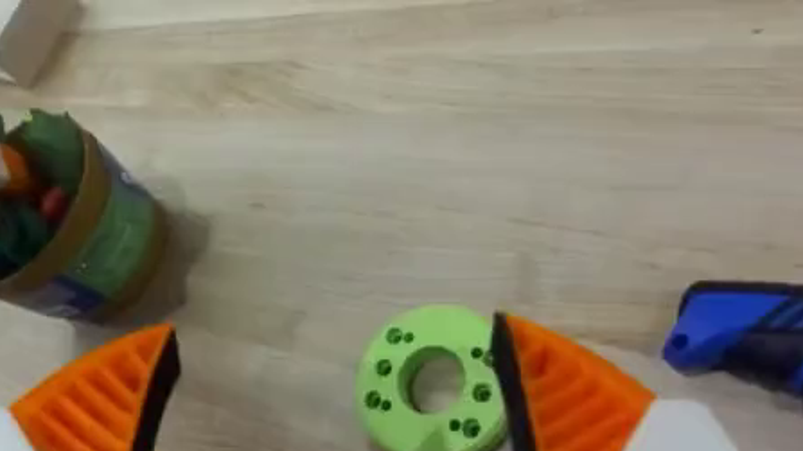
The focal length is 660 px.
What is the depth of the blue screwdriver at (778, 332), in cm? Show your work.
True size ≈ 4.5 cm
Endpoints: (770, 389), (785, 284)
Size in pixels = sqrt((785 - 770)^2 + (389 - 284)^2) = 106 px
Distance = focal length * true size / size in pixels = 660 * 4.5 / 106 = 28.0 cm
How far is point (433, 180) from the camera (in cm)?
43.0
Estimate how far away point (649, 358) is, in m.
0.330
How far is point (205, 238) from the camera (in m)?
0.504
